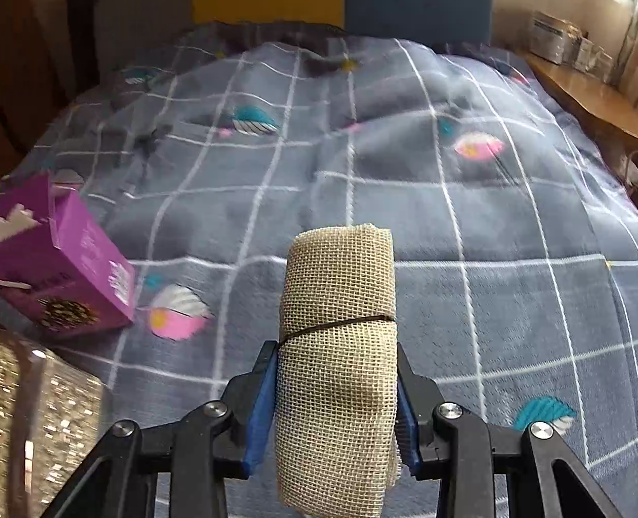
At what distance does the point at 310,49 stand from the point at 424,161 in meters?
0.428

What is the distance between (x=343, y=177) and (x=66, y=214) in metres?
0.261

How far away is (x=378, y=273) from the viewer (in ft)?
0.369

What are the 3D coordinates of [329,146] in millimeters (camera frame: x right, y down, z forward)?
(12, -135, 363)

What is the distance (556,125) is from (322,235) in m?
0.596

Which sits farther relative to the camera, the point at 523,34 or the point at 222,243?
the point at 523,34

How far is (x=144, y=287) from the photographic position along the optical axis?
26.7 centimetres

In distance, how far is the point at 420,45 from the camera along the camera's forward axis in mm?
479

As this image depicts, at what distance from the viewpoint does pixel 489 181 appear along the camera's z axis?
1.034ft

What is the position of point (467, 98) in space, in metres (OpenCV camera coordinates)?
(0.209, -0.232, 0.371)

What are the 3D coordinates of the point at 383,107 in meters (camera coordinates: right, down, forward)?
(0.087, -0.208, 0.391)

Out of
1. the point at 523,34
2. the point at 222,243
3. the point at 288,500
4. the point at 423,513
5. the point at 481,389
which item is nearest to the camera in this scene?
the point at 288,500

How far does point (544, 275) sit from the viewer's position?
0.257m

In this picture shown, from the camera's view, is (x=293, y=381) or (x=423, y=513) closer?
(x=293, y=381)

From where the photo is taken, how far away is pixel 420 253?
27.9 cm

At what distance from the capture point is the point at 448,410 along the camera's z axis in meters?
0.075

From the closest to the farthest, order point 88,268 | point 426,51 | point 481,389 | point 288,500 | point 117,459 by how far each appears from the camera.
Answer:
point 117,459, point 288,500, point 88,268, point 481,389, point 426,51

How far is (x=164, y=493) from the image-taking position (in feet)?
0.529

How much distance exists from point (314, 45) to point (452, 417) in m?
0.719

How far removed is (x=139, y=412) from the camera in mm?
199

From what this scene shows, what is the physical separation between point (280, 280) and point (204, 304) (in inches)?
2.74

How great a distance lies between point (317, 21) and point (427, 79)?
15.97 inches

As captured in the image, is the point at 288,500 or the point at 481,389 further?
the point at 481,389
